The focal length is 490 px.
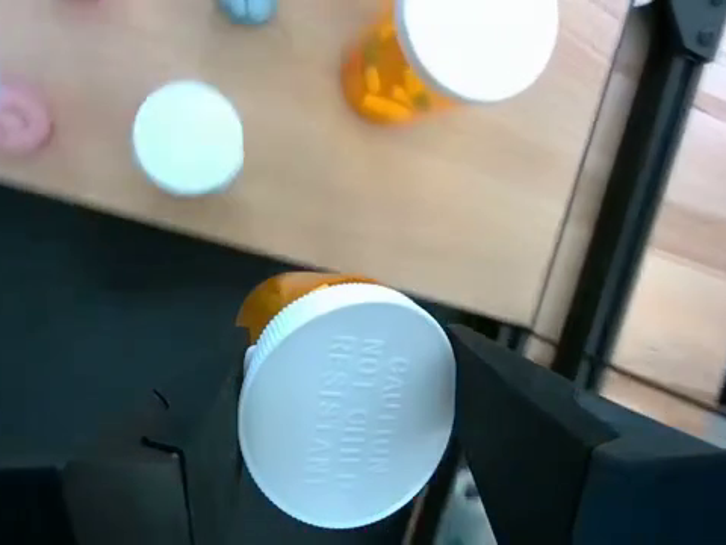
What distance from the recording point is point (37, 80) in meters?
0.15

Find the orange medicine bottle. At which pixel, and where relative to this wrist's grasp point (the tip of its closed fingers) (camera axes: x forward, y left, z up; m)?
(344, 397), offset (-0.019, 0.003, -0.004)

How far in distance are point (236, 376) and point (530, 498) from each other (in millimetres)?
50

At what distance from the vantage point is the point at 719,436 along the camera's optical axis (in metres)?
0.34

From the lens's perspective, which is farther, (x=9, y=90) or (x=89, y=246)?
(x=89, y=246)

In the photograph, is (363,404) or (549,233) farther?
(549,233)

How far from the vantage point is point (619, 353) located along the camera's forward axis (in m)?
0.30

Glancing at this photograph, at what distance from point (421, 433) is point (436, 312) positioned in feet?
0.54

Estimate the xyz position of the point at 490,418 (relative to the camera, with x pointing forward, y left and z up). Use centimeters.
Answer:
(8.5, -2.1, -2.5)

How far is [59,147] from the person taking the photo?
0.16m

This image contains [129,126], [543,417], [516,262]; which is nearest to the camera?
[543,417]

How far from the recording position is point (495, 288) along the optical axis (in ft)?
0.73

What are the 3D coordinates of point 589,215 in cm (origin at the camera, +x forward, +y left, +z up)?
(28.8, -12.5, 3.2)

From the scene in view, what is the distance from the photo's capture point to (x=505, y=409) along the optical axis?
0.08 metres

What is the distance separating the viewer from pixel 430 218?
20.7 centimetres

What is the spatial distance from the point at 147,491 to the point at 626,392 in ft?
1.02

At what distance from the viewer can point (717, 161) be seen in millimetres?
312

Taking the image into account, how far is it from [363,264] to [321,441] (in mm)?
115
